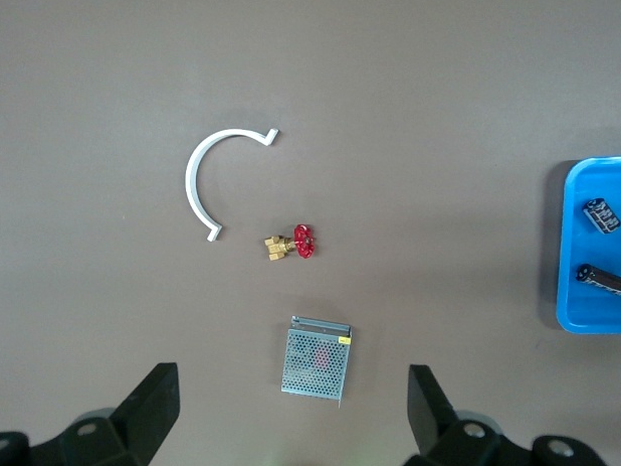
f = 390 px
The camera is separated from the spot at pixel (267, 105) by 23.4 inches.
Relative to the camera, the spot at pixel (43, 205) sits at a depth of 25.6 inches.
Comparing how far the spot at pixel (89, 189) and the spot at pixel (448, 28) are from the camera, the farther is the spot at pixel (89, 189).
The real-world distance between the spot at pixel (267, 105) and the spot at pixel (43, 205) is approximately 16.2 inches.
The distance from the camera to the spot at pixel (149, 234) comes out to 25.3 inches.
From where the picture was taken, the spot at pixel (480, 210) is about 23.3 inches away.
